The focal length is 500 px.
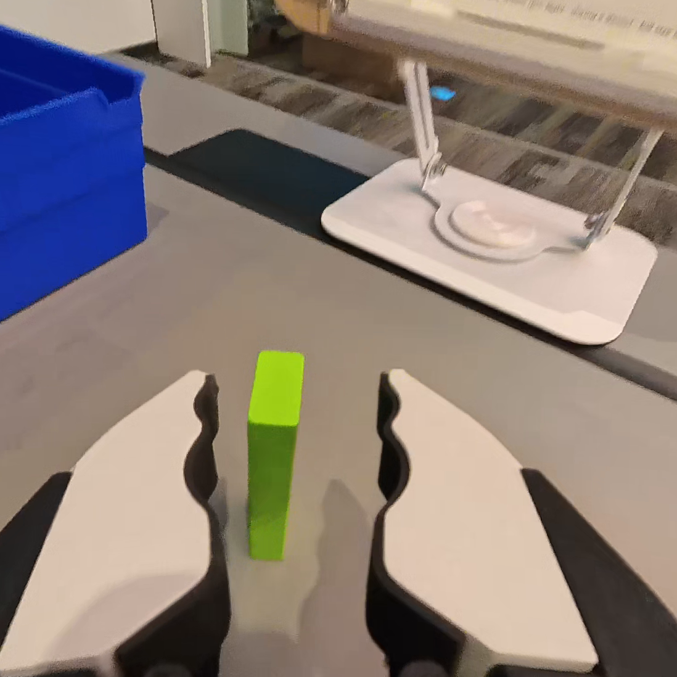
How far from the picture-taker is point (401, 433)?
102 mm

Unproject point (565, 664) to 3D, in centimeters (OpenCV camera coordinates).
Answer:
(2.8, 4.1, 5.9)

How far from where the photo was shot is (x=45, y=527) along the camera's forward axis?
2.91 inches

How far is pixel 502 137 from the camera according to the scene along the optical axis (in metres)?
2.717

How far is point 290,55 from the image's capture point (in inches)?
137.70

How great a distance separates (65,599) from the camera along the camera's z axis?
0.062m

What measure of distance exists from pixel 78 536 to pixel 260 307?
24.8 centimetres

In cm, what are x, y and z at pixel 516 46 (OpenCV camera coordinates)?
(7.9, -12.9, 25.4)

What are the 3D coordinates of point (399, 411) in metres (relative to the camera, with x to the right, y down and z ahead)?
(0.013, 0.017, 0.109)

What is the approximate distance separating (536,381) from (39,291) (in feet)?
0.984

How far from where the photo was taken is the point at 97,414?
0.784ft

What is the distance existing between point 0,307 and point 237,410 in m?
0.154

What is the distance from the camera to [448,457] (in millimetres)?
96

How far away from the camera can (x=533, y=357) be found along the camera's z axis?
0.310m

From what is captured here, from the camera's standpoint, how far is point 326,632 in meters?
0.175
